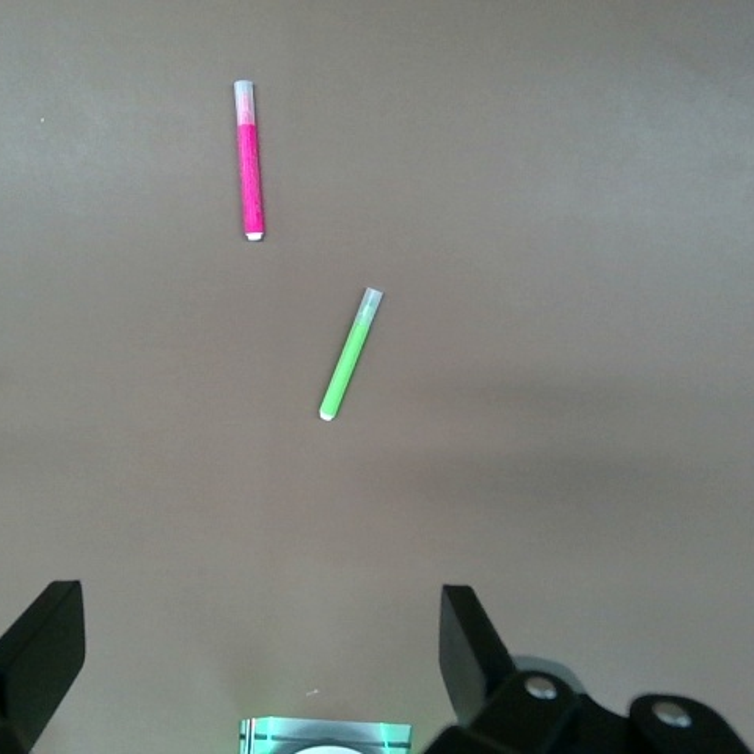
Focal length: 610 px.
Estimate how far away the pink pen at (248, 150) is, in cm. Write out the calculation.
Physical span ≈ 13.5 cm
Edge pixels: (243, 80), (255, 240)
Span in pixels = sqrt((255 - 243)^2 + (240 - 80)^2) = 160 px
Depth = focal length * physical span / span in pixels = 610 * 13.5 / 160 = 51.5 cm
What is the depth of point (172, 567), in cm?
63.3
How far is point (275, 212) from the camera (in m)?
0.549
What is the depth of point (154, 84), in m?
0.523
